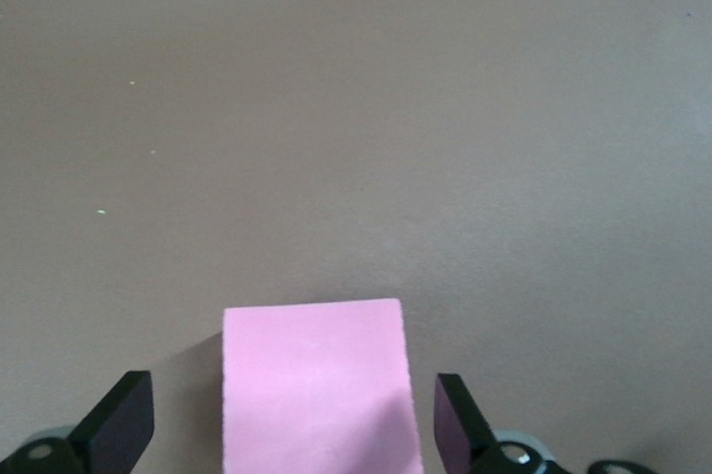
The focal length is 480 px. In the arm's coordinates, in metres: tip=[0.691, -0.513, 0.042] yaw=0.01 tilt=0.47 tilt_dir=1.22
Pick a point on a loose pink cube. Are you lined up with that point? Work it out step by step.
Loose pink cube: at (317, 401)
Spot straight below the gripper: (293, 400)
Gap right in the picture ≈ 0.006 m
Gap up in the picture ≈ 0.000 m
Picture right, in the arm's axes = (cos(yaw), sin(yaw)) = (cos(0.01), sin(0.01)) = (1.000, 0.010)
Picture up, in the arm's axes = (-sin(yaw), cos(yaw)) = (-0.010, 1.000)
Move = gap right · picture right + gap up · picture up = 0.006 · (1.000, 0.010) + 0.000 · (-0.010, 1.000) = (0.006, 0.000) m
New position = tip + move = (0.691, -0.513) + (0.006, 0.000) = (0.697, -0.513) m
Distance to move = √(0.006² + 0.000²) = 0.006 m
Lined up (within 0.02 m)? 0.006 < 0.02, so yes
